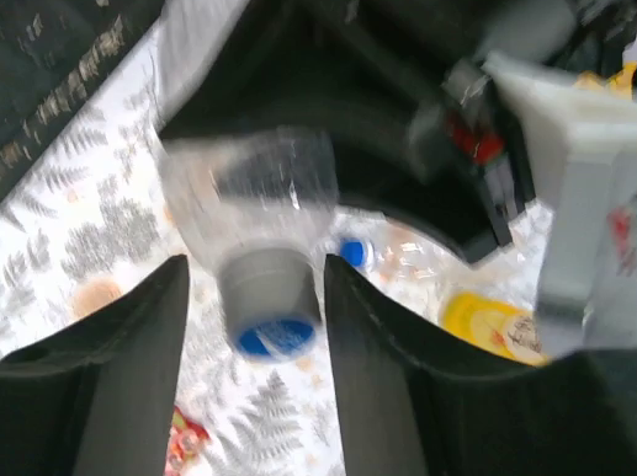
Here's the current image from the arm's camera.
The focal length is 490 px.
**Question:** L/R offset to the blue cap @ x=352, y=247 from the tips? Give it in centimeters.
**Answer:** Just about 9.2 centimeters right.

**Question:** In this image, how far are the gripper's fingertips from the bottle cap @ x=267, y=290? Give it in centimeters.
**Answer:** The bottle cap @ x=267, y=290 is 1.3 centimeters away.

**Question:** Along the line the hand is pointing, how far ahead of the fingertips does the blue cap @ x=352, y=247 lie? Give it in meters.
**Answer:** Around 0.199 meters forward.

